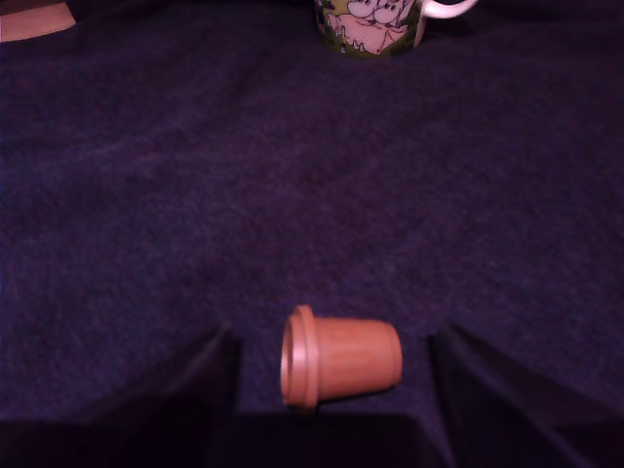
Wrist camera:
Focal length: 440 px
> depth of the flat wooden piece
35.1 cm.
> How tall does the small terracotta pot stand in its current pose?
2.4 cm.
